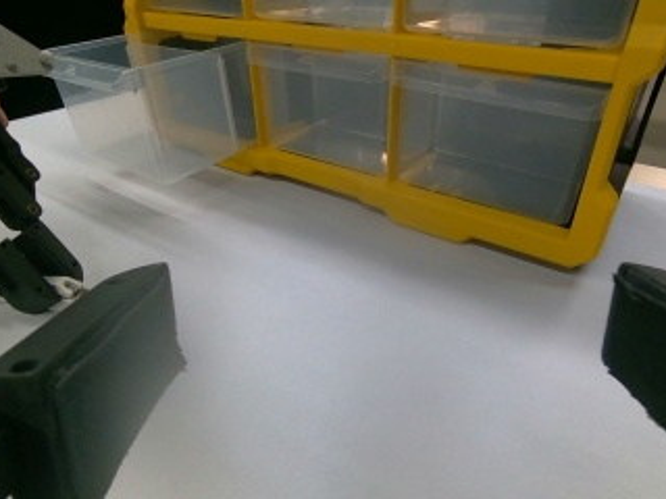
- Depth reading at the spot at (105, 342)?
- 68 millimetres.
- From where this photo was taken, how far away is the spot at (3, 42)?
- 217 millimetres.
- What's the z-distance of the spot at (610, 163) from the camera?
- 220 millimetres.
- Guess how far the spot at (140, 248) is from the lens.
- 298 millimetres.
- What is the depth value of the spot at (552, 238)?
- 250 millimetres.
